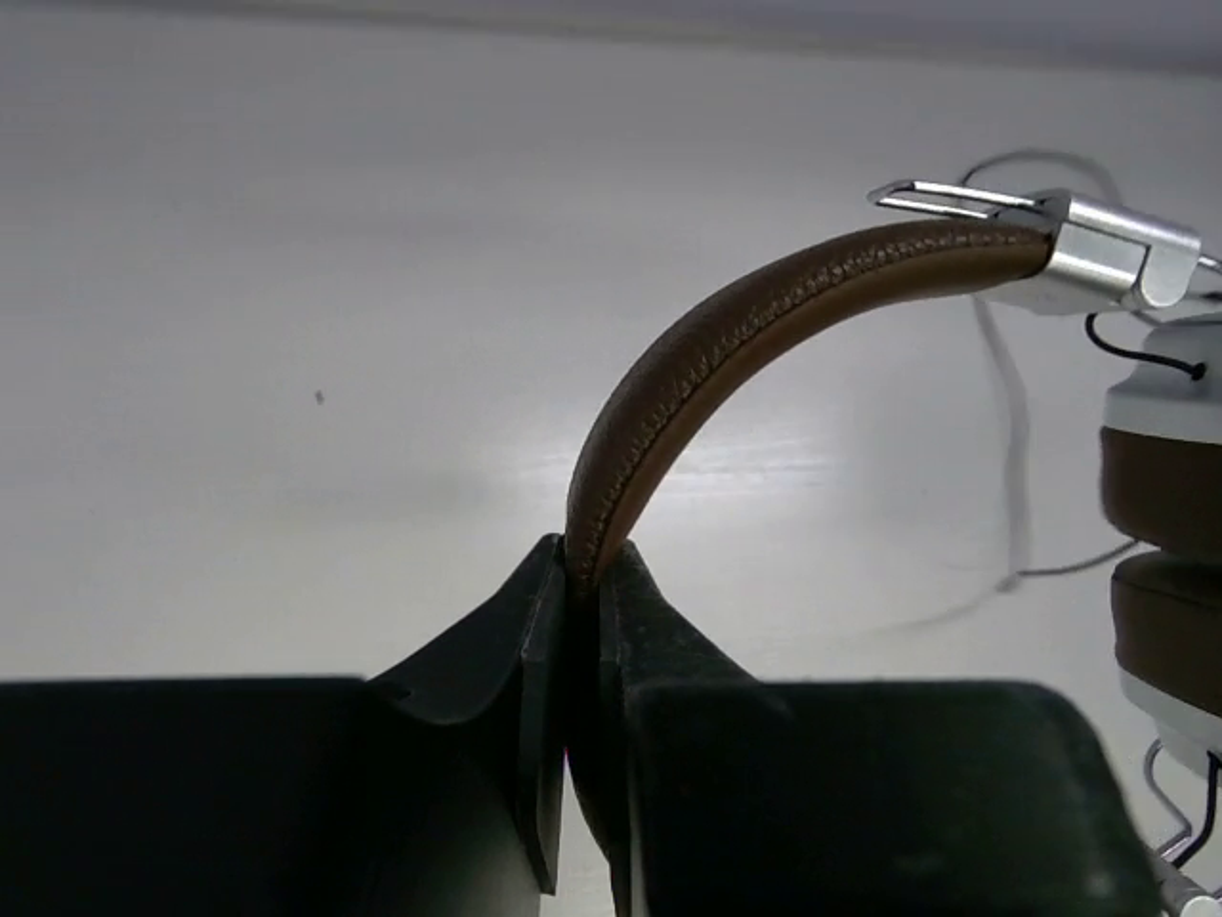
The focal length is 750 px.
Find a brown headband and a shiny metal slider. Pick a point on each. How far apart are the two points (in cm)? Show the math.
Brown headband: pixel (860, 272), depth ≈ 11.8 cm
Shiny metal slider: pixel (1121, 258), depth ≈ 12.6 cm
Gap in the image plane ≈ 4.8 cm
Depth gap = 12.6 − 11.8 = 0.8 cm
Total distance = √(gap in the image plane² + depth gap²) = √(4.8² + 0.8²) = 4.9 cm
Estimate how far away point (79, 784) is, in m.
0.032
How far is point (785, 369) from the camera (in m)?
0.490
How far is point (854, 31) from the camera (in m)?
0.559
